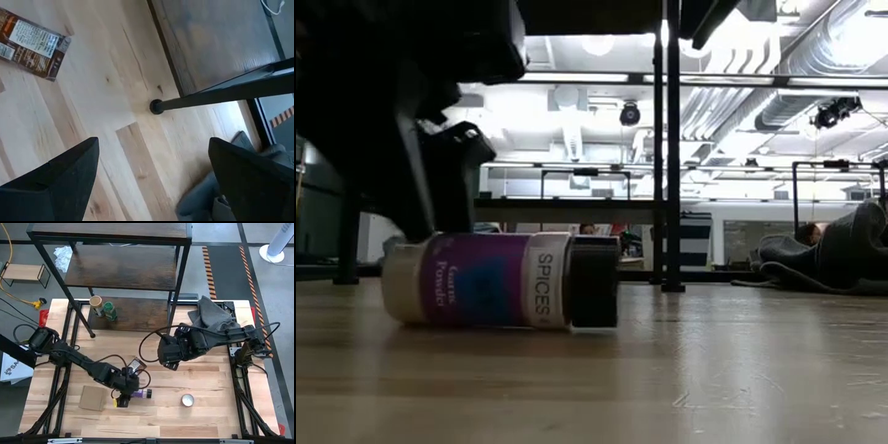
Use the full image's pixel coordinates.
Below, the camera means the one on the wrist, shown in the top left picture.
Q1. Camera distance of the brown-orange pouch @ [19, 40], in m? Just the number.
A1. 0.289

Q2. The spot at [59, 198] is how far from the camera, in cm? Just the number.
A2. 6.2

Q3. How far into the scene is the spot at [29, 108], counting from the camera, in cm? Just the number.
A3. 29.8

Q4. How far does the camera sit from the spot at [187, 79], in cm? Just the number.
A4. 28.4

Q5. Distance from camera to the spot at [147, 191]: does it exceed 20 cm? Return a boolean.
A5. True

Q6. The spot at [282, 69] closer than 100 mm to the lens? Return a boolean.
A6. False

